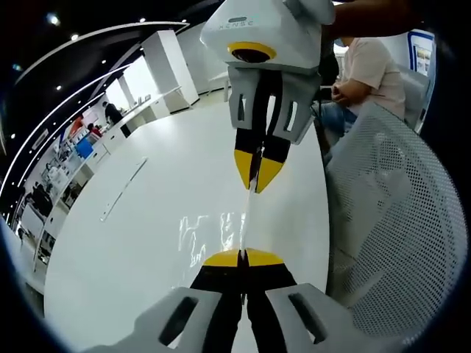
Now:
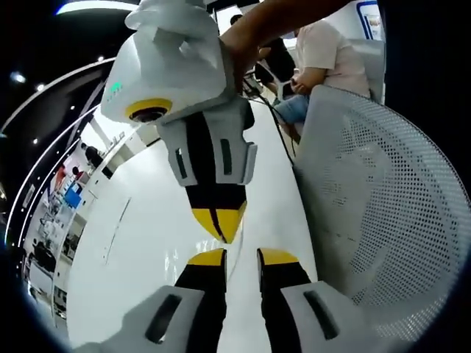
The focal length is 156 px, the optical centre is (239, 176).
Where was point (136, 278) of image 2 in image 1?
[136, 241]
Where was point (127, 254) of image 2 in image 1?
[131, 215]
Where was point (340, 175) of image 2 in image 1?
[370, 189]
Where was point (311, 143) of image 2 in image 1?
[349, 152]
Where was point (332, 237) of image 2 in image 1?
[347, 246]
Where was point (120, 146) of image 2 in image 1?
[143, 108]
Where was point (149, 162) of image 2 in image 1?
[173, 128]
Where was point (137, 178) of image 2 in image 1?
[158, 141]
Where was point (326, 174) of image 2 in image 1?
[357, 185]
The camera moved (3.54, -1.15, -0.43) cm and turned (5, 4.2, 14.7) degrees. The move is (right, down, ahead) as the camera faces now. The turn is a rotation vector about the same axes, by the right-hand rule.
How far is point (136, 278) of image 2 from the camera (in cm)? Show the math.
In image 1: (136, 241)
Lens distortion: too large to triangulate
Depth by eye ≈ 23.9 cm
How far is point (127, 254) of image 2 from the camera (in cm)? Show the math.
In image 1: (131, 215)
Lens distortion: too large to triangulate
Depth by eye ≈ 29.9 cm
